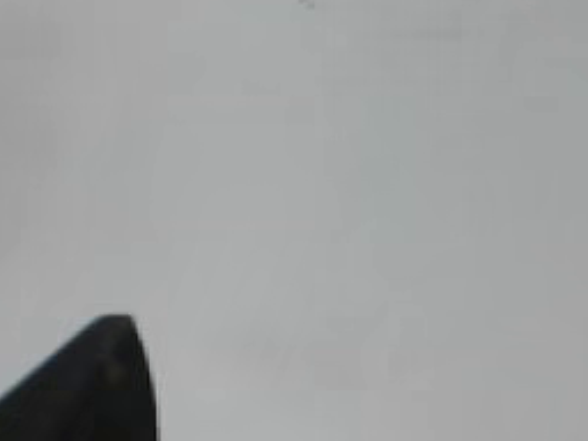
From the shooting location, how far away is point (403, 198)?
396 mm

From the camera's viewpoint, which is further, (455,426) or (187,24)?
(187,24)

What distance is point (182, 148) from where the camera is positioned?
1.380 ft

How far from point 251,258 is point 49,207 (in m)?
0.075

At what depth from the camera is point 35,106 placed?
441mm

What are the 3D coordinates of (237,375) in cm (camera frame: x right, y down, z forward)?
(-1.7, 4.8, 36.4)

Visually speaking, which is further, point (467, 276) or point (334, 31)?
point (334, 31)

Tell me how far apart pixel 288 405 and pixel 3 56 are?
19.3 cm

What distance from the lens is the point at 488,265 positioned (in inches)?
14.78

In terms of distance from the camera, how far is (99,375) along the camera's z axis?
0.350ft

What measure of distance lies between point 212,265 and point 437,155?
0.089 m

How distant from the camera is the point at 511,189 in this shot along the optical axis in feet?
1.288

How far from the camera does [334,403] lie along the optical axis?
1.160 ft

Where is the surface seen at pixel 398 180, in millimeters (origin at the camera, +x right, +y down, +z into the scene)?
(37, -14, 401)

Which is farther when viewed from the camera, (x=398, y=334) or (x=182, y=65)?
(x=182, y=65)

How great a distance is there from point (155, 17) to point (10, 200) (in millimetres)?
98

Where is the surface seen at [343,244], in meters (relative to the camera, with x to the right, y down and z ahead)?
(0.017, 0.008, 0.388)

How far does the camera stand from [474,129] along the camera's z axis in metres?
0.410

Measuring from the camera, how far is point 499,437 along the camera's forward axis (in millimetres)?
340

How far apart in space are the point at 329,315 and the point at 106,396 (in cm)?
26.6

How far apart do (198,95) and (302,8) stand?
59mm
